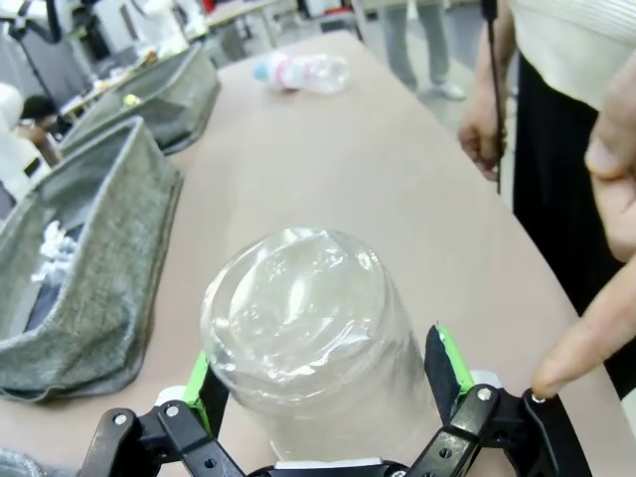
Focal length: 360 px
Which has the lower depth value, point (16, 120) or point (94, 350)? point (94, 350)
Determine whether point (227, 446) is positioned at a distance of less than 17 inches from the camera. yep
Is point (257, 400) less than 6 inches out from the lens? yep
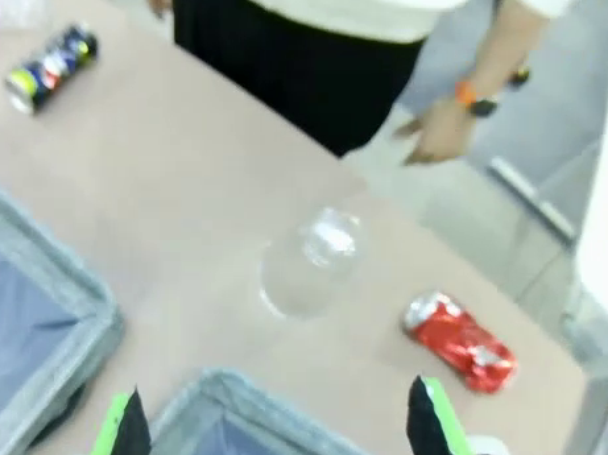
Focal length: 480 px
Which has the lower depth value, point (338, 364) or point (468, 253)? point (338, 364)
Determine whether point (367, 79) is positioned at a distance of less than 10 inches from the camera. nope
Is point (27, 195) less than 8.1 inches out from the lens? nope
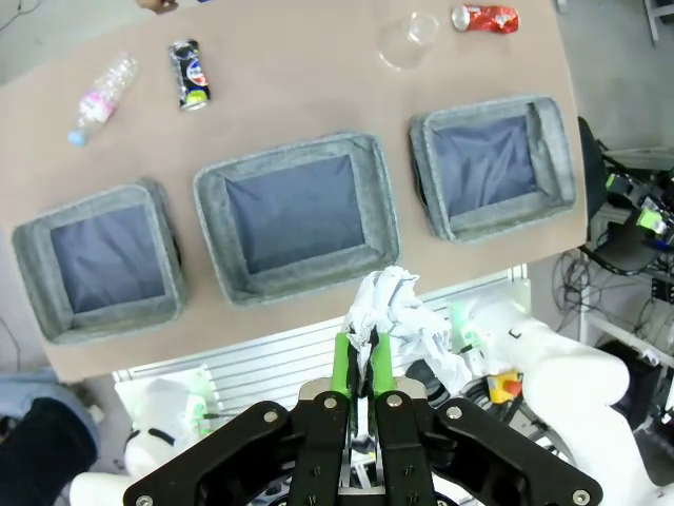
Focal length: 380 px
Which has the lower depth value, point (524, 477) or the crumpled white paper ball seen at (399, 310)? point (524, 477)
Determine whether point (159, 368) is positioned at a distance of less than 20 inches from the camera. nope
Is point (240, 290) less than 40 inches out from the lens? yep
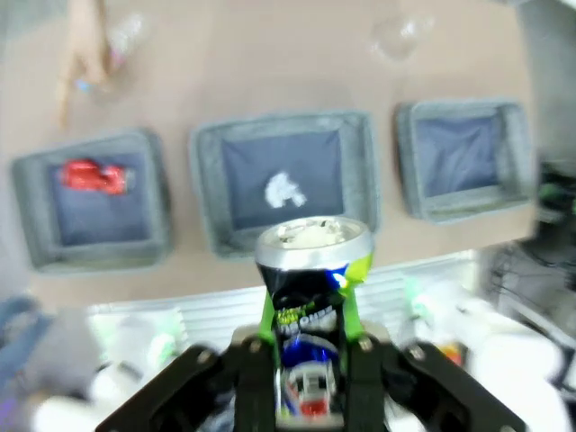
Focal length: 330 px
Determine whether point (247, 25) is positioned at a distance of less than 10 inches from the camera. nope
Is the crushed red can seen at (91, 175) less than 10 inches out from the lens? nope
